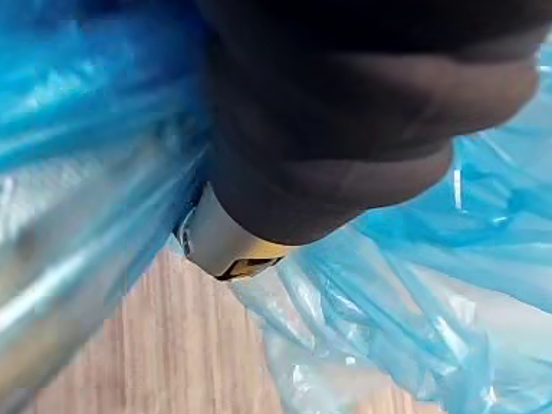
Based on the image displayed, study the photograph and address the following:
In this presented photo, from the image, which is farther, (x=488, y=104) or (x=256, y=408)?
(x=256, y=408)

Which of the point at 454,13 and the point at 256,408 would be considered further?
the point at 256,408

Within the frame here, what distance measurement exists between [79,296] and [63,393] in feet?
1.94

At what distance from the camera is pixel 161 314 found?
0.76 m

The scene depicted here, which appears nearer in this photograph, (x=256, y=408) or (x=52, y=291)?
(x=52, y=291)

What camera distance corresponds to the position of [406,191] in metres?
0.09

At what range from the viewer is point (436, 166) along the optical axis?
9.2 centimetres

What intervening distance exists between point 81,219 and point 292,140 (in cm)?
6.1

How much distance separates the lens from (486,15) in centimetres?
6.4

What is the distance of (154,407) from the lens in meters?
0.72

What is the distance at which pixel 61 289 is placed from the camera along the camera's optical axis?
0.11 metres

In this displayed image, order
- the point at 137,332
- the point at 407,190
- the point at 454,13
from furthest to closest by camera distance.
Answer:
the point at 137,332 → the point at 407,190 → the point at 454,13

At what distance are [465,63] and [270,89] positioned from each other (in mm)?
32

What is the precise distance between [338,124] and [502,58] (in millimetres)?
27

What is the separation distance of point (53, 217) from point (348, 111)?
0.257ft

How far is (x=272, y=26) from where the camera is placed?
7.5 centimetres

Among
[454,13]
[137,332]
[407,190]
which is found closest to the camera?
[454,13]

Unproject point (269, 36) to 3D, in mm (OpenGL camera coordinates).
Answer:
(-1, 30, -76)

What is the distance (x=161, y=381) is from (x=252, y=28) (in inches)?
30.03

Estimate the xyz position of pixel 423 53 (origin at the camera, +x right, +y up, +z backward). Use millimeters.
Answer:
(22, 24, -70)

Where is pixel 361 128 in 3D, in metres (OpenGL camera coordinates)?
(0.015, 0.014, -0.078)

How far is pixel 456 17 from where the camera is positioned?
0.06 m

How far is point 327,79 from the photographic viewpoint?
0.07 m
